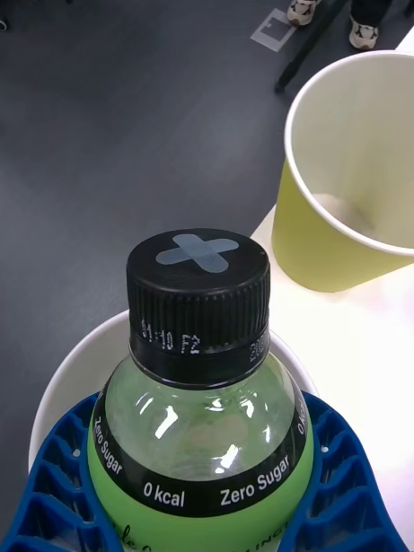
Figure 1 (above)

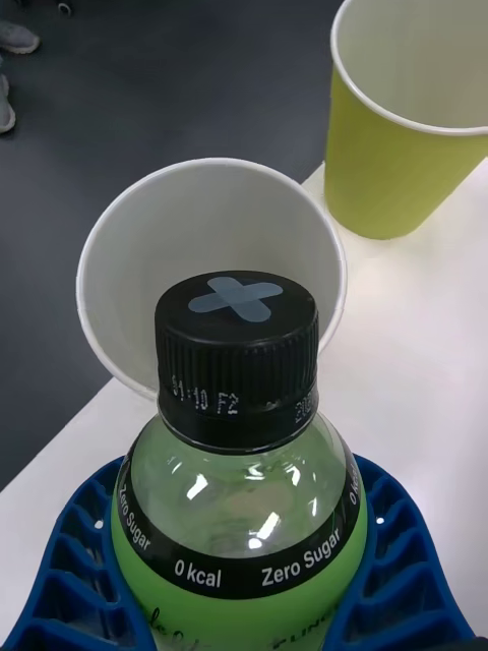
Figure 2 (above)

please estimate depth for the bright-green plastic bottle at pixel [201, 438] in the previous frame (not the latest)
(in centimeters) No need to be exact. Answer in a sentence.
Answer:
The camera sees the bright-green plastic bottle at pixel [201, 438] in the previous frame (not the latest) at a depth of 9cm.
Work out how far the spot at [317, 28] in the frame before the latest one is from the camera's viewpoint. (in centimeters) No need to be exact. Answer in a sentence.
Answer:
In camera coordinates, the spot at [317, 28] in the frame before the latest one has a depth of 138cm.
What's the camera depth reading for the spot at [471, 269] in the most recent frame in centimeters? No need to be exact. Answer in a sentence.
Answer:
The depth of the spot at [471, 269] in the most recent frame is 54cm.
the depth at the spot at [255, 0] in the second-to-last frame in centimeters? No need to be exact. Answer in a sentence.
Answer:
The spot at [255, 0] in the second-to-last frame is at a depth of 174cm.
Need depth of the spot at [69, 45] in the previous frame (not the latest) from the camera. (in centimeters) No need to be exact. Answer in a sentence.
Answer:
The range from the camera to the spot at [69, 45] in the previous frame (not the latest) is 163cm.
